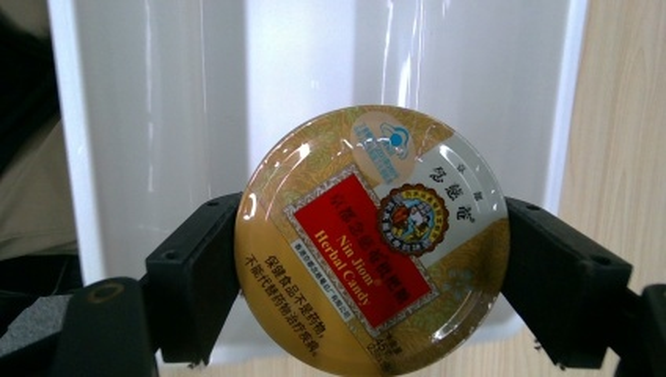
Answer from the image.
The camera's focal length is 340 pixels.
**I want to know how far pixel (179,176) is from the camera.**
Maybe 240 mm.

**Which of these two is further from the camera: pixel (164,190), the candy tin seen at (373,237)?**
Pixel (164,190) is the more distant one.

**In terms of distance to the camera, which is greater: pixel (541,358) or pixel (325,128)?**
pixel (541,358)

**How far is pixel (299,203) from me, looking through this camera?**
Its depth is about 80 mm.

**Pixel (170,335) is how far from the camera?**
About 67 mm.

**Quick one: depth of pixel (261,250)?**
82 mm.

